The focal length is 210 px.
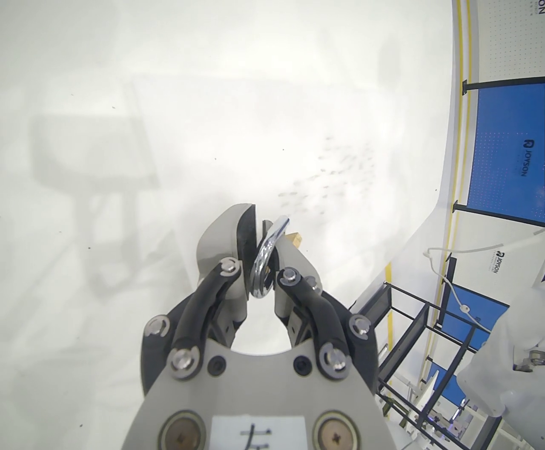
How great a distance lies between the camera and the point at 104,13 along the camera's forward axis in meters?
0.087

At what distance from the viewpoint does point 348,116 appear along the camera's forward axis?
0.195 meters

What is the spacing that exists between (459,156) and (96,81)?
352.8cm

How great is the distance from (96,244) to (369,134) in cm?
26.3

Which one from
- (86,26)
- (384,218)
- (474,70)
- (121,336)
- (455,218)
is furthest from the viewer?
(455,218)

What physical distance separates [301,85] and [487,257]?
14.194ft

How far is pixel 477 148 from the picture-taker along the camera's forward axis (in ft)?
7.328

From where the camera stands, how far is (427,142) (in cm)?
31.5

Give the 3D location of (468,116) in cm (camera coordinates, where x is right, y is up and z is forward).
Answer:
(234.4, 125.5, 215.5)

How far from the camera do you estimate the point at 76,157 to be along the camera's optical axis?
0.099 m

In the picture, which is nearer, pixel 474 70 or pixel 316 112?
pixel 316 112

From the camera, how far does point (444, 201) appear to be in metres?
2.500

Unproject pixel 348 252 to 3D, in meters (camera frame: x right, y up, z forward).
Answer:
(0.111, -0.036, 0.269)

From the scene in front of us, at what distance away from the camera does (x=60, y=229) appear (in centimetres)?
10.3

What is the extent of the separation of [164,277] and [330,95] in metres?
0.201

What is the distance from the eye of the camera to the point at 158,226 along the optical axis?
0.130 meters

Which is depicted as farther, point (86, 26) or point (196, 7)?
point (196, 7)

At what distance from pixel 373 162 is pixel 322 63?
0.418ft

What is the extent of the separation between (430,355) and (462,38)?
6.419 m

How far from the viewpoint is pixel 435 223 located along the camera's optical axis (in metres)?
2.515

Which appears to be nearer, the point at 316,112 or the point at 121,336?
the point at 121,336

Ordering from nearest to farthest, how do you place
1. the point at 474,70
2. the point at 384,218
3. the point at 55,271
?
the point at 55,271 → the point at 384,218 → the point at 474,70

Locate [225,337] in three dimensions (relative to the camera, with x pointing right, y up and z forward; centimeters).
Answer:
(-1.5, -4.3, 7.7)
